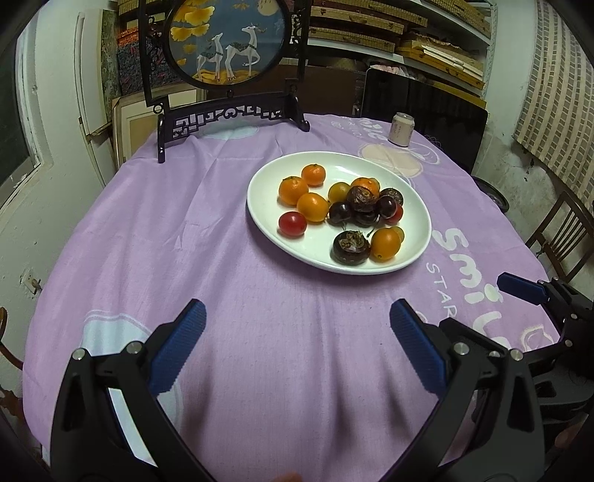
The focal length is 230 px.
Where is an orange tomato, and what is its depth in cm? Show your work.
Position in the image: (291, 188)
Opposite edges: (281, 200), (302, 178)
Size in pixels = √((302 − 281)² + (200 − 178)²) = 30 px
True size ≈ 4.0 cm
Depth = focal length × true size / size in pixels = 230 × 4.0 / 30 = 30.7 cm
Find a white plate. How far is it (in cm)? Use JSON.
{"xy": [312, 248], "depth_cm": 26.4}
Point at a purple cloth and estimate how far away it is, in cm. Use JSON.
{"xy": [297, 375], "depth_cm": 16.8}
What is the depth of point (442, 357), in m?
0.061
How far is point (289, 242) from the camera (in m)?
0.263
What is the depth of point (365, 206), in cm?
27.6
